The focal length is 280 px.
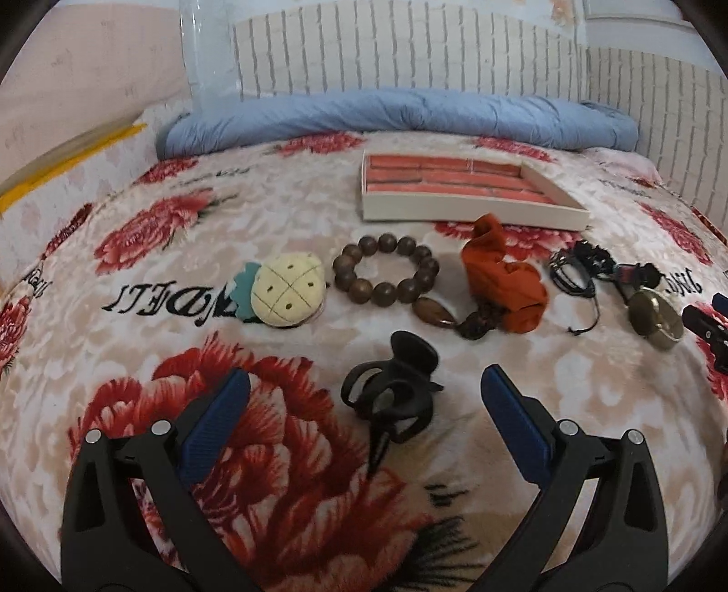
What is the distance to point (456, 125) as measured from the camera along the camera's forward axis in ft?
2.542

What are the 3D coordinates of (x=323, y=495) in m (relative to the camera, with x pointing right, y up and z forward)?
(-0.020, -0.101, 0.110)

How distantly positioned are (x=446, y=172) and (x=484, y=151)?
27.1 centimetres

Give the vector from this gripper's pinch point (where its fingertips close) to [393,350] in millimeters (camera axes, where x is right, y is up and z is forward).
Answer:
(16, 2, 20)

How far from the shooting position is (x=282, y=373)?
171 millimetres

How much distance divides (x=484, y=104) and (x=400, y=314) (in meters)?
0.964

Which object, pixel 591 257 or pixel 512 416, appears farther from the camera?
pixel 591 257

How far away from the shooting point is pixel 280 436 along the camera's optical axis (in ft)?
0.448

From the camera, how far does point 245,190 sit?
0.449 m

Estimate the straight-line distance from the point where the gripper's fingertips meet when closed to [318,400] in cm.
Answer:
4.8

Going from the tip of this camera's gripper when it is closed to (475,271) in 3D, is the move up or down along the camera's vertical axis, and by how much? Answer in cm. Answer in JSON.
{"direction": "up", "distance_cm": 4.7}

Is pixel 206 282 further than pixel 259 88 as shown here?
No

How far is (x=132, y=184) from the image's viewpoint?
2.145ft

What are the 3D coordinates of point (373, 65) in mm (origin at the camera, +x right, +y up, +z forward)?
(42, 1009, 972)

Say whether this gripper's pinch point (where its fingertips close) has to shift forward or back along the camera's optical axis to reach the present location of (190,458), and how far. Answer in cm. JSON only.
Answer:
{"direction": "back", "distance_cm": 7.2}

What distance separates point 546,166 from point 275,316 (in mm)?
688

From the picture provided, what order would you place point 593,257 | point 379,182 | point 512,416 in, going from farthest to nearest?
point 379,182 > point 593,257 > point 512,416

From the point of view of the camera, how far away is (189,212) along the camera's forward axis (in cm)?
39.3

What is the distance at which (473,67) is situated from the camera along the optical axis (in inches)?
36.97

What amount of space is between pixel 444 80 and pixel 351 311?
1.323m

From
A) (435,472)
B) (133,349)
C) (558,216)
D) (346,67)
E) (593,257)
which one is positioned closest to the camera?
(435,472)

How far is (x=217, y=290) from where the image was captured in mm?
242

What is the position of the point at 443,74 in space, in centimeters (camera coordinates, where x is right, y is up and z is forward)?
(36.8, 99.7, 98.6)

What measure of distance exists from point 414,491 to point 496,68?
5.077 ft

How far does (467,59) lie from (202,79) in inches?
50.23

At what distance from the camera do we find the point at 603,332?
0.578ft
